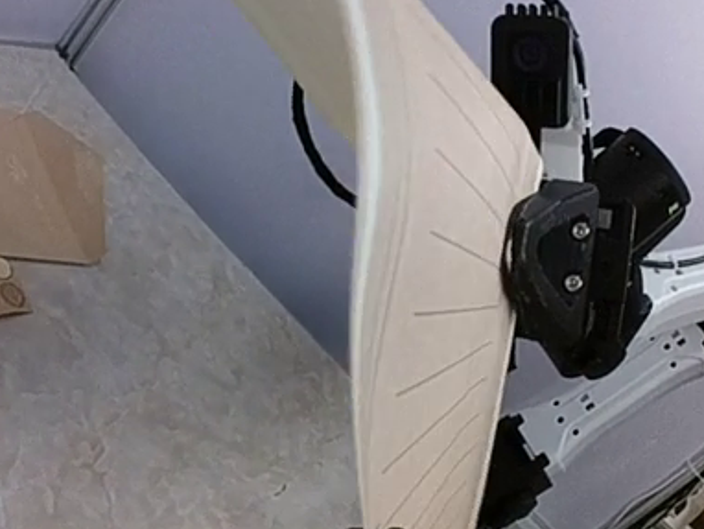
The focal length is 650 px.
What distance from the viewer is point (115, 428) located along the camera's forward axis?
45.2 centimetres

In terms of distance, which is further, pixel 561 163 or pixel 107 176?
pixel 107 176

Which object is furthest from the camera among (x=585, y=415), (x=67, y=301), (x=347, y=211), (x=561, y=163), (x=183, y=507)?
(x=347, y=211)

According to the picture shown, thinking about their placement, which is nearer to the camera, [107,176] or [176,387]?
[176,387]

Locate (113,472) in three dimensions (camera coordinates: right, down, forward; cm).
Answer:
(-16.6, 14.6, 42.0)

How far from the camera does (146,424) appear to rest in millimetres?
477

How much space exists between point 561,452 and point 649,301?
8.06 inches

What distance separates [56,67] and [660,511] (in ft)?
3.230

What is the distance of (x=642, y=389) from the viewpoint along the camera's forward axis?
1.786ft

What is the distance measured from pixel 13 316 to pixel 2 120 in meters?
0.261

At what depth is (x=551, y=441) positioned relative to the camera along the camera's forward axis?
0.557 metres

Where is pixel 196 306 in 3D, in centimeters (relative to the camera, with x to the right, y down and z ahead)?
(-15.6, 4.3, 64.3)

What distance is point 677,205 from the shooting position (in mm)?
353

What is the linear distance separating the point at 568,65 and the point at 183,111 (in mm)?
681

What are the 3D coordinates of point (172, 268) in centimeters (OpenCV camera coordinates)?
(-18.6, 0.5, 65.9)

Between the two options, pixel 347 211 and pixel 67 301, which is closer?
pixel 67 301

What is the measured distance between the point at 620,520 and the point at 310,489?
48.1 centimetres

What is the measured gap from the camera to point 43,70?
73.6 cm

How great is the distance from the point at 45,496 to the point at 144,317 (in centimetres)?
22.6

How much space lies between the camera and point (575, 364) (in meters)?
0.393

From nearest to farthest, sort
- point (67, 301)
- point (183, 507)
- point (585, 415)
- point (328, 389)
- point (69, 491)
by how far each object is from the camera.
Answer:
point (69, 491)
point (183, 507)
point (67, 301)
point (585, 415)
point (328, 389)

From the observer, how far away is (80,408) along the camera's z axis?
440 mm

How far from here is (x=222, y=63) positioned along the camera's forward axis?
2.679 feet
